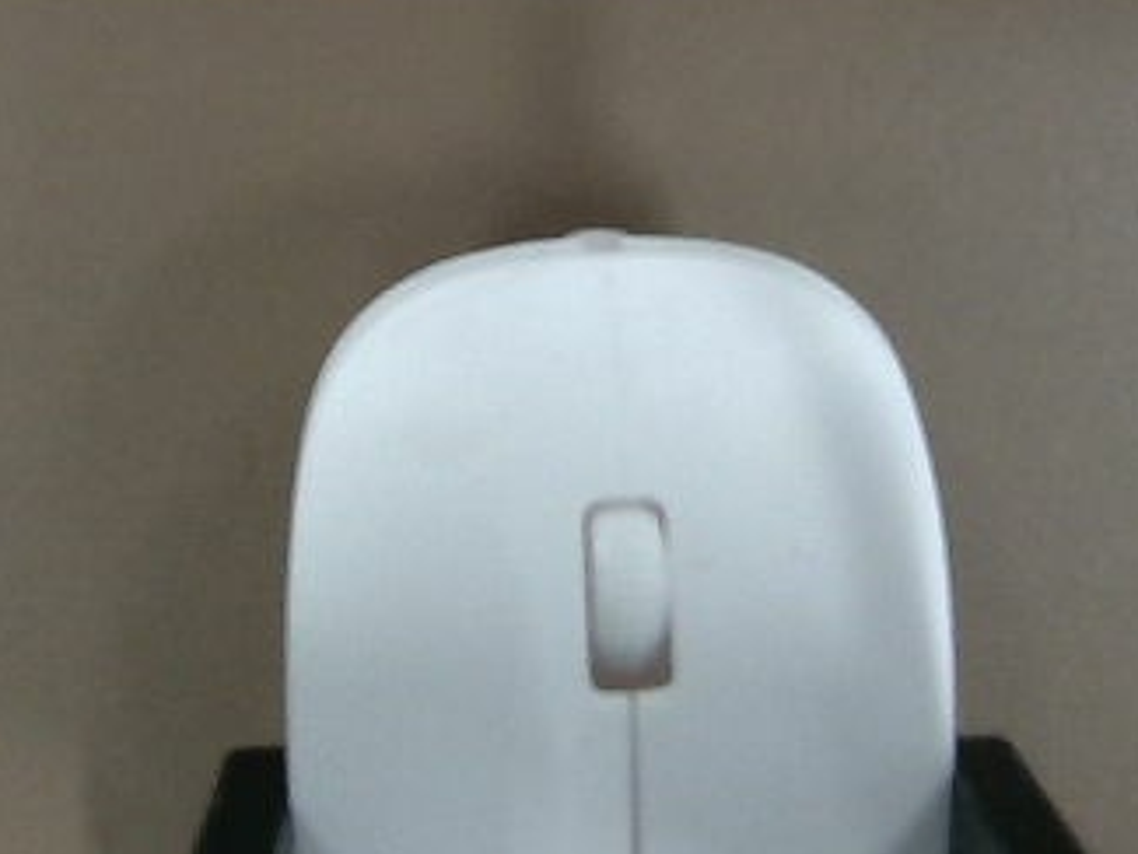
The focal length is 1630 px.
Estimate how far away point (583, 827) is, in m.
0.147
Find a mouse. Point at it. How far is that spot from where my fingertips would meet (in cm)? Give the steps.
Where the fingertips would meet: pixel (613, 824), depth ~ 16.0 cm
Mouse: pixel (621, 607), depth ~ 14.6 cm
Ahead = object depth - fingertip depth = 14.6 - 16.0 = -1.4 cm
Right of the fingertips ~ 0.0 cm
Down from the fingertips ~ -2.5 cm
Total distance = sqrt(ahead**2 + right**2 + down**2) = sqrt((-1.4)**2 + 0.0**2 + (-2.5)**2) = 2.9 cm
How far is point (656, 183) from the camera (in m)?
0.158
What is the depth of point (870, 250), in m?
0.161
